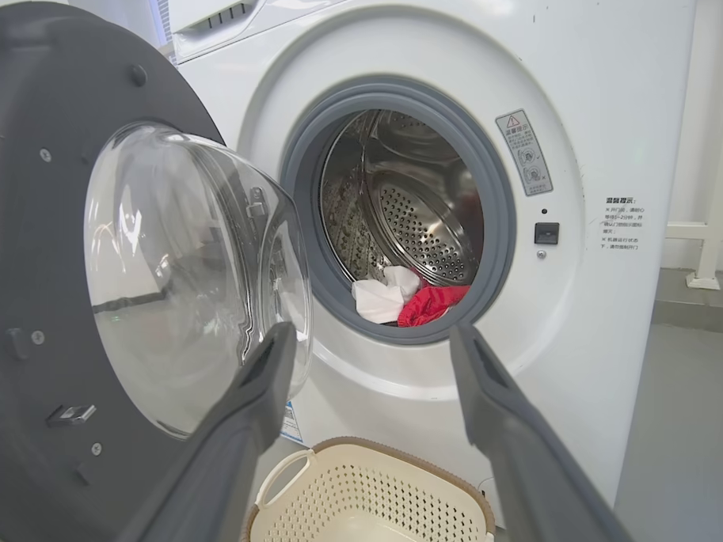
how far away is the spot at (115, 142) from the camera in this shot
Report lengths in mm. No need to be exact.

259

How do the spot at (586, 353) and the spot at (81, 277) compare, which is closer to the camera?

spot at (81, 277)

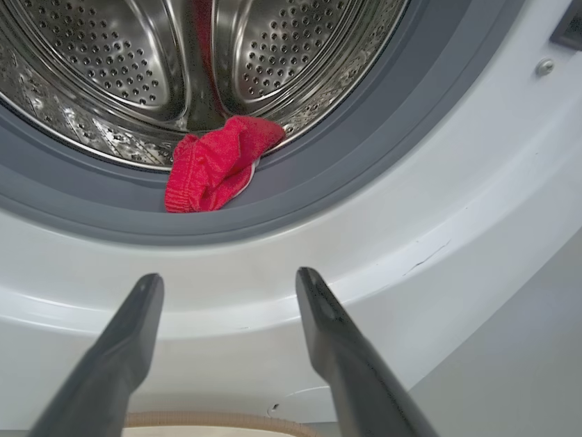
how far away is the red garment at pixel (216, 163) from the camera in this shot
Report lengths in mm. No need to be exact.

199

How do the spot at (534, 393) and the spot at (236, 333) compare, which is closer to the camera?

spot at (236, 333)

